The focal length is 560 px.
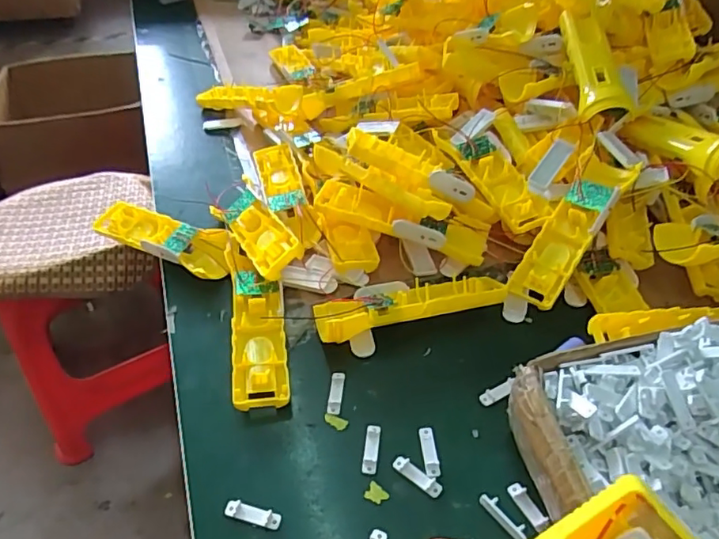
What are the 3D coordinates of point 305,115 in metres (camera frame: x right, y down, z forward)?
(-0.069, -0.196, 0.719)

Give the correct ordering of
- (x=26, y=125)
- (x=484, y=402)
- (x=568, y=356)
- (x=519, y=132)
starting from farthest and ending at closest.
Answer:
(x=26, y=125)
(x=519, y=132)
(x=484, y=402)
(x=568, y=356)

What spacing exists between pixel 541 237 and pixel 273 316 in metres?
0.249

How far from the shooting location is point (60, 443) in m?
1.172

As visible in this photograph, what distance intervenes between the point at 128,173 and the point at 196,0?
0.371 metres

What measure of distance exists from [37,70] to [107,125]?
1.600ft

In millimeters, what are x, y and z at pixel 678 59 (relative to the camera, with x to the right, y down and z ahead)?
(347, -228, 613)

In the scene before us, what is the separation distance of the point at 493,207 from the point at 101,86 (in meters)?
1.510

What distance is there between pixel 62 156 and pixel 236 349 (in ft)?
3.867

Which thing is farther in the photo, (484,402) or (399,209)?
(399,209)

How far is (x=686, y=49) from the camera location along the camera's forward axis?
24.13 inches

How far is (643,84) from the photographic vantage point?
0.624m

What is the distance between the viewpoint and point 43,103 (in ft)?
5.553

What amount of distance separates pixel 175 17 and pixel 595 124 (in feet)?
2.659

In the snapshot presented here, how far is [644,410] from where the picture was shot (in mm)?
348

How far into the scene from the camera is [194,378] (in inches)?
17.76

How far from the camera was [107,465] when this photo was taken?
1184 millimetres

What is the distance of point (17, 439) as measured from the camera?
1.208 metres

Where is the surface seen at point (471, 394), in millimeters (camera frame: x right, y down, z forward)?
(89, 99, 441)

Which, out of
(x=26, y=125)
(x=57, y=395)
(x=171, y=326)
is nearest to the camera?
(x=171, y=326)

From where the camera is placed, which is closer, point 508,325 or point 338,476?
point 338,476

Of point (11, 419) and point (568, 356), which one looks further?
point (11, 419)

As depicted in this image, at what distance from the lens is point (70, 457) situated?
1.179m
